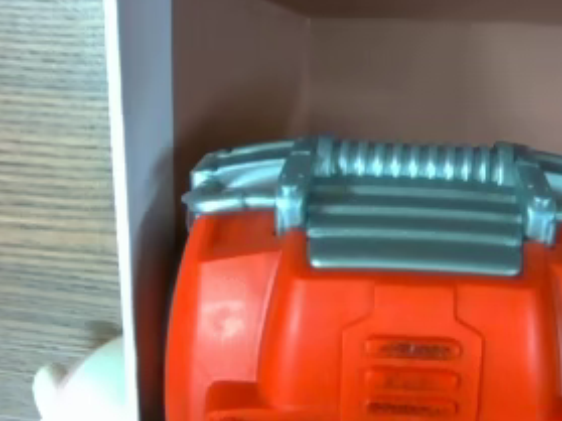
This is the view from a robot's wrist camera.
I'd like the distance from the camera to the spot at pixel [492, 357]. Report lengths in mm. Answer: 65 mm.
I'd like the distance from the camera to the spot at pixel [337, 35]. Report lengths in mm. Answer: 166 mm.
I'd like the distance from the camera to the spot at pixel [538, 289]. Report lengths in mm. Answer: 65 mm.
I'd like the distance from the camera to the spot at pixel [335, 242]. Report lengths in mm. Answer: 72 mm.
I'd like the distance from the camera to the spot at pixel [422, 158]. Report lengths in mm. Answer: 77 mm.
